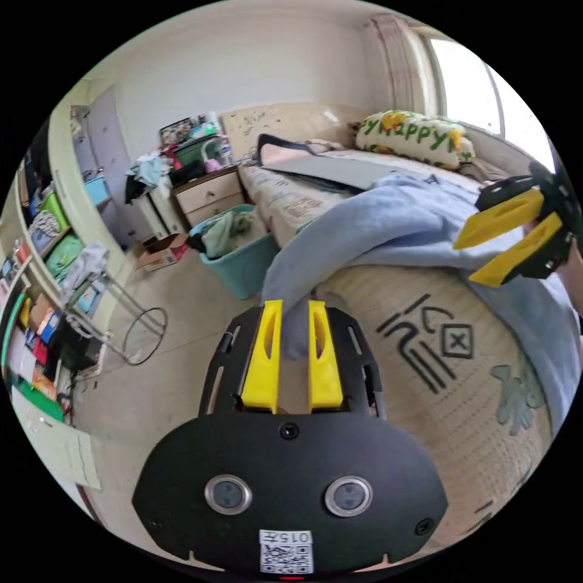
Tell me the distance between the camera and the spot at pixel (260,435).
The camera is separated from the spot at pixel (260,435) by 4.4cm.
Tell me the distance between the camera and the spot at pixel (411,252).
The camera is separated from the spot at pixel (411,252) by 13.2cm.
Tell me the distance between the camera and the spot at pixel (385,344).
The camera is separated from the spot at pixel (385,344) by 12.8cm.
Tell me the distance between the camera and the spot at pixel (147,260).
The camera is separated from the spot at pixel (147,260) by 100.6cm.
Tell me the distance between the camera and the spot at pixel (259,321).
The camera is separated from the spot at pixel (259,321) by 9.9cm.
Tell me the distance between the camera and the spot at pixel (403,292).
The camera is separated from the spot at pixel (403,292) by 13.4cm.
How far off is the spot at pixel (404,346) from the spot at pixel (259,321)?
A straight line from the spot at pixel (259,321) to the spot at pixel (404,346) would be 11.2cm long.
